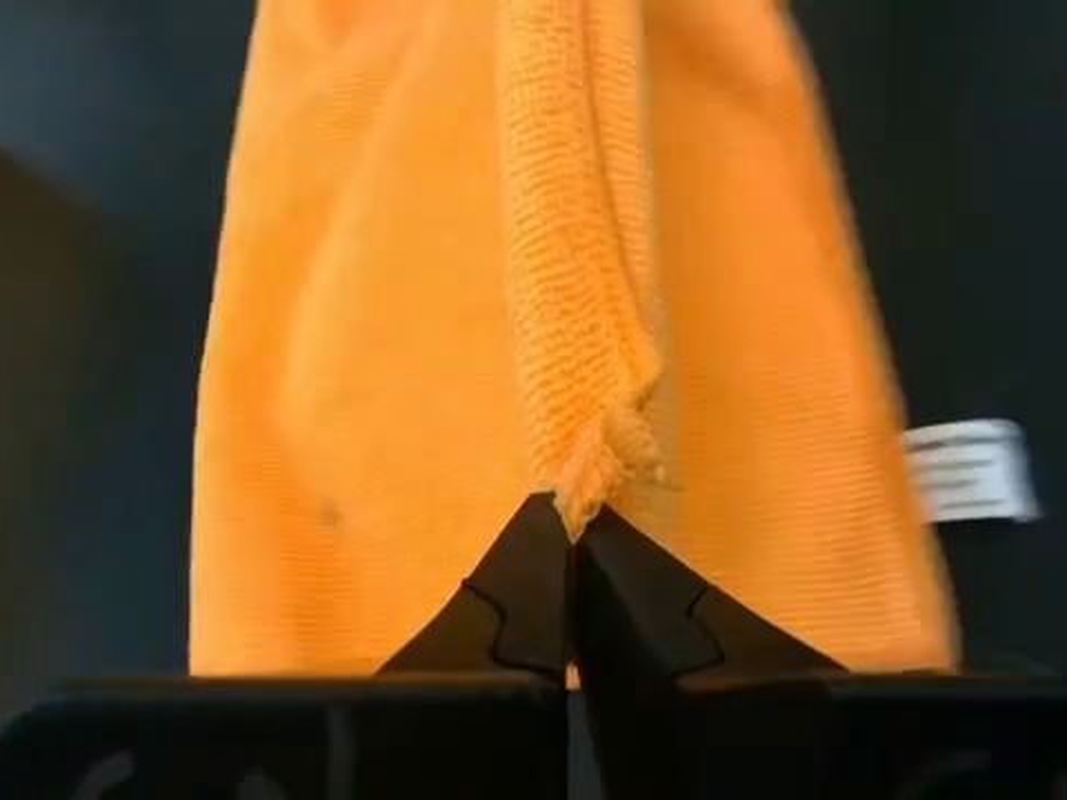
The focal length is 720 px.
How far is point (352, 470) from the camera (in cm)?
18.7
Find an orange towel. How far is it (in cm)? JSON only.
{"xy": [436, 285], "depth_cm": 19.6}
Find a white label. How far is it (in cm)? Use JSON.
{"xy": [965, 454], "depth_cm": 15.4}
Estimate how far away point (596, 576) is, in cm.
8.2
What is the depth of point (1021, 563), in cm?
14.9
